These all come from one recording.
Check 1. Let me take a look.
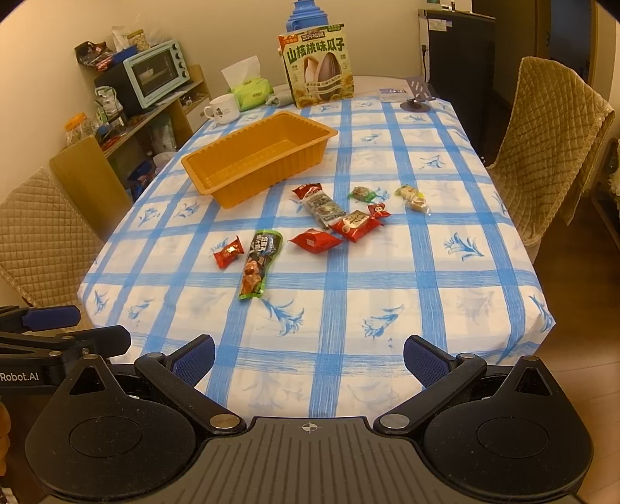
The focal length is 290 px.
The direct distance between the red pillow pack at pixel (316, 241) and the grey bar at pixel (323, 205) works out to eight centimetres.
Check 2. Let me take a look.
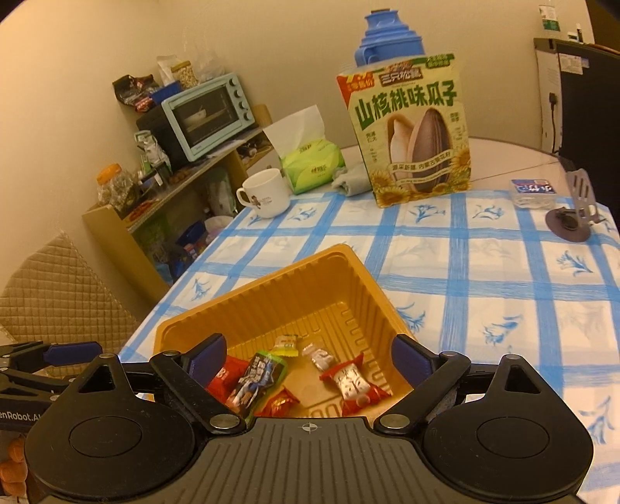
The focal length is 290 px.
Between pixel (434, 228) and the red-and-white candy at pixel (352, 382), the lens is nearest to the red-and-white candy at pixel (352, 382).
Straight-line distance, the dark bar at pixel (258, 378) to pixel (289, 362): four centimetres.
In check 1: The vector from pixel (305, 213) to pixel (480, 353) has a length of thirty-three centimetres.
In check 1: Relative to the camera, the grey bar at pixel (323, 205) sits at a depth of forty-three centimetres.
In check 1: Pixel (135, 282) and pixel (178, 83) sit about one hundred forty centimetres from each other.
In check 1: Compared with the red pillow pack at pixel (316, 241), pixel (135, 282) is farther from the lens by six centimetres.
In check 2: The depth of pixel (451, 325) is twenty-nine centimetres.
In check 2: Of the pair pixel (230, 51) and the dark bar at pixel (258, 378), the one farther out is pixel (230, 51).
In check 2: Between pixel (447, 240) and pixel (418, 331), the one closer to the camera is pixel (418, 331).
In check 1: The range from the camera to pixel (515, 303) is thirty centimetres.
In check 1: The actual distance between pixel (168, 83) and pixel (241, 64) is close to seventy-five centimetres.
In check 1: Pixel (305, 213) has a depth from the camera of forty-six centimetres.
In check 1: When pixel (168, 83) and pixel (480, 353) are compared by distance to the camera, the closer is pixel (480, 353).
